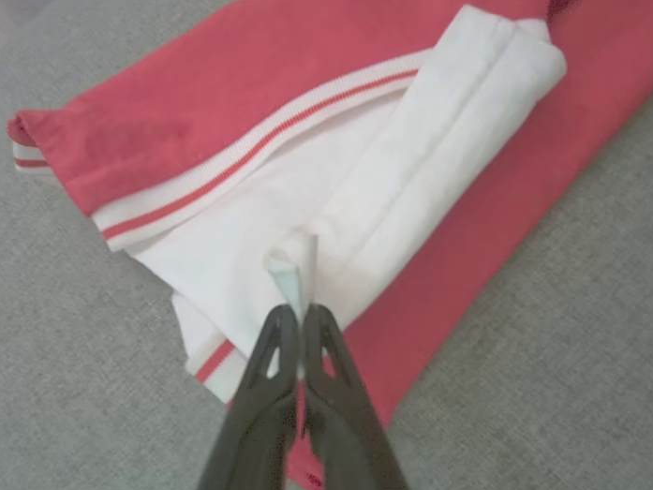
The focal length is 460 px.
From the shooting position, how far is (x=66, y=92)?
8.96 inches

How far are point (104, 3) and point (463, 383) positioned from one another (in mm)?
272

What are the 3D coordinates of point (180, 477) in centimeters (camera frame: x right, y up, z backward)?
(-4.9, -7.8, -14.5)

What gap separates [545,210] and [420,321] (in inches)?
2.28

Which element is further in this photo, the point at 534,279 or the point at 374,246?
the point at 534,279

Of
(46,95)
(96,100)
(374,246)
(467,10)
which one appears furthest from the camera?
(46,95)

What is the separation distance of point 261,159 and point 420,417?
0.099 m

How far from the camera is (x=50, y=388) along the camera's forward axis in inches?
6.47

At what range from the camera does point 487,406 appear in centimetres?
14.1

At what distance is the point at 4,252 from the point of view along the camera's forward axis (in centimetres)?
19.4

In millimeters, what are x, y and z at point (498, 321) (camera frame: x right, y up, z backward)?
(55, -25, -149)

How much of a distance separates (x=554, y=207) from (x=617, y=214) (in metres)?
0.020

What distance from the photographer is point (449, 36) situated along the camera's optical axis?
0.484ft

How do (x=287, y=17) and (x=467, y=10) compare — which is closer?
(x=467, y=10)

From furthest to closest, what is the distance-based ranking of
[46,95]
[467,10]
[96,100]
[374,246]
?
[46,95] → [96,100] → [467,10] → [374,246]

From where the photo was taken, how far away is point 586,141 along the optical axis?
160 millimetres

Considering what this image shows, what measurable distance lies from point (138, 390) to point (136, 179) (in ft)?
0.249

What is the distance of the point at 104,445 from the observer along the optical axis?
153mm

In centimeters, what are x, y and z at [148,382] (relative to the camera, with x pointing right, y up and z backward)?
(-6.5, -5.0, -15.8)

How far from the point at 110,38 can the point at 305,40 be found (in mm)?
130

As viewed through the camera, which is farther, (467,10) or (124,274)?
(124,274)

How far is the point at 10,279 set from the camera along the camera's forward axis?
0.187 metres

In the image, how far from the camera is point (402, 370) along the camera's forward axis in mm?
141
